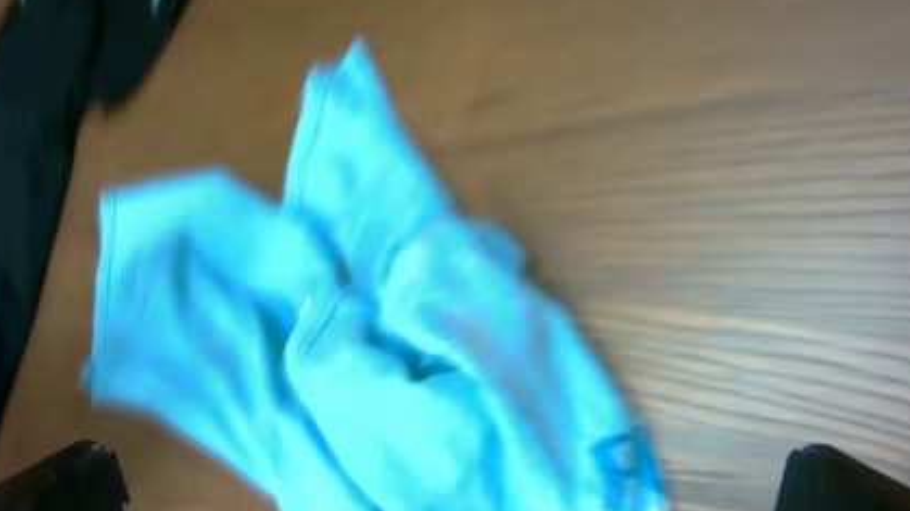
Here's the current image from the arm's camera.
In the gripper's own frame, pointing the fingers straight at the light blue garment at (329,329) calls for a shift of 67 mm to the left and 141 mm down.
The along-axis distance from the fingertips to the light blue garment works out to 252 mm.
